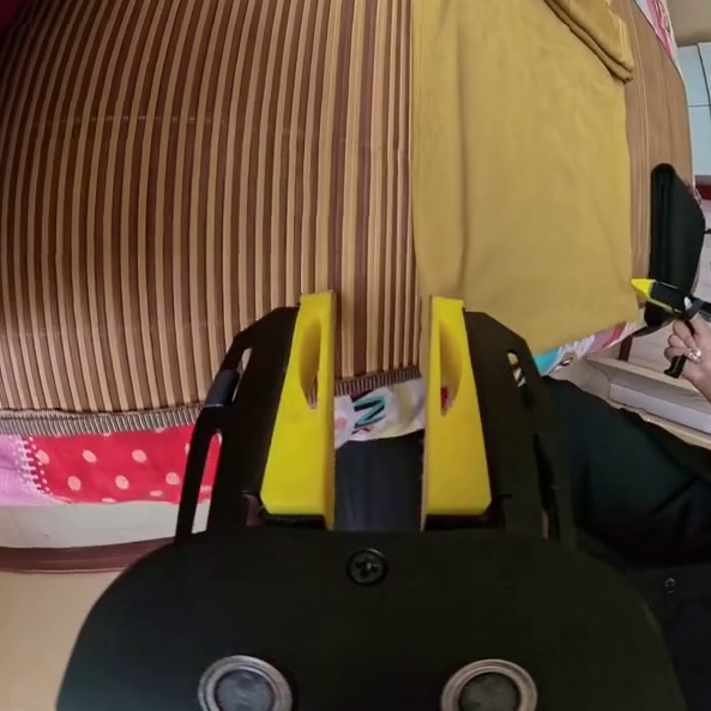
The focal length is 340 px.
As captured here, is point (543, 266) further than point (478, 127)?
Yes

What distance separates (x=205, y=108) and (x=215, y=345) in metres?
0.128

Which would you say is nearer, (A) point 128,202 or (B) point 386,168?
(A) point 128,202

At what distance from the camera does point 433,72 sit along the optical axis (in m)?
0.180

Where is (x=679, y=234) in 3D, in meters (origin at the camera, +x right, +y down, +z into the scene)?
(0.816, -0.273, 0.561)

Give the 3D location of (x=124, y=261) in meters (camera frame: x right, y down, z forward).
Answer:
(-0.118, -0.042, 0.144)

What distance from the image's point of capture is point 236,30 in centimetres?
12.4

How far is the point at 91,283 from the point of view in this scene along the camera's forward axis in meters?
0.140

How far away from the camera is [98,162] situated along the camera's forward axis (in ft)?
0.396

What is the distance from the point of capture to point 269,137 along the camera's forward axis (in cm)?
15.5

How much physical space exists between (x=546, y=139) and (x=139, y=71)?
0.367 m

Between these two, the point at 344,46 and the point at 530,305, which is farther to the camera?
the point at 530,305

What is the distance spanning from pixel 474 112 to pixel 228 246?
0.216 metres

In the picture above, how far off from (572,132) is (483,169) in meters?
0.211

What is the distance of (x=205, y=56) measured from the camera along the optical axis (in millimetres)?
124

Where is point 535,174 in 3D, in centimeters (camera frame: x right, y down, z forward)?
(17.8, -17.6, 27.1)

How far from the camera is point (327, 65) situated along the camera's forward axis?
0.153 meters

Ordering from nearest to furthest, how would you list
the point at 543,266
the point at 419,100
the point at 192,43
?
the point at 192,43, the point at 419,100, the point at 543,266

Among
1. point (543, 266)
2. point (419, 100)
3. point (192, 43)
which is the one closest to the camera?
point (192, 43)

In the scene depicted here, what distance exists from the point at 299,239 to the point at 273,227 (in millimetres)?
16

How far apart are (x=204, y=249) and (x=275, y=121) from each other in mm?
81

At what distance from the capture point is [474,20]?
0.185 metres

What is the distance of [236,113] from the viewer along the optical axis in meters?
0.143
